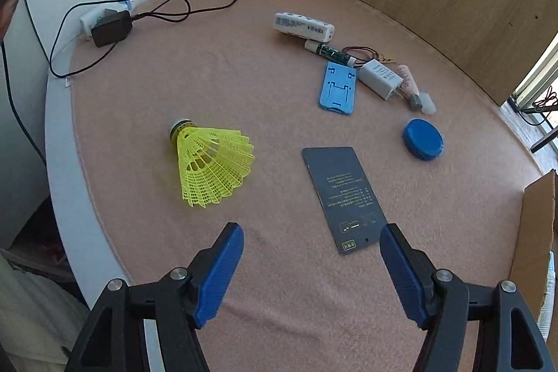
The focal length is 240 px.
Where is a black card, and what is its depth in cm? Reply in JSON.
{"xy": [353, 212], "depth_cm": 19.5}
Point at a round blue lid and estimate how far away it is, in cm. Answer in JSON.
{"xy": [422, 139], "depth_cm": 23.8}
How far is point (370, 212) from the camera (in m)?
0.198
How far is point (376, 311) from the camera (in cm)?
15.7
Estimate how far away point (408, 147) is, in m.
0.243
